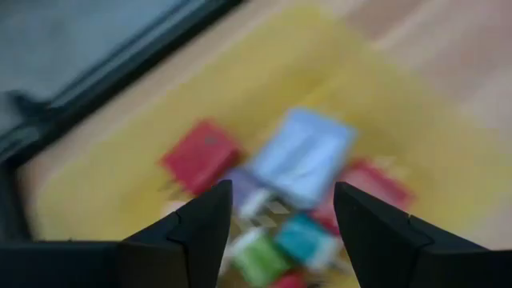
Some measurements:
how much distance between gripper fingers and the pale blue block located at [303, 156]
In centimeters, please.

about 6.1 centimetres

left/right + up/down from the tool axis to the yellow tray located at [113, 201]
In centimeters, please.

left by 14.7 centimetres, down by 7.5 centimetres

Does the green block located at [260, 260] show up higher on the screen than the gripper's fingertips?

no

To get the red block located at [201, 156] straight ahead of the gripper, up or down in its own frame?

down

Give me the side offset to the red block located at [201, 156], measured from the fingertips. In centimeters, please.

left by 5.7 centimetres

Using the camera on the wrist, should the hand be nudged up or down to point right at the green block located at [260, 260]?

down

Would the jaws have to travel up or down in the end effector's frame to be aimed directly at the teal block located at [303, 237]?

down

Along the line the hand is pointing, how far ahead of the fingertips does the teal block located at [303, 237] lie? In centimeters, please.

about 4.5 centimetres

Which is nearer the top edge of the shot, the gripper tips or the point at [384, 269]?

the gripper tips

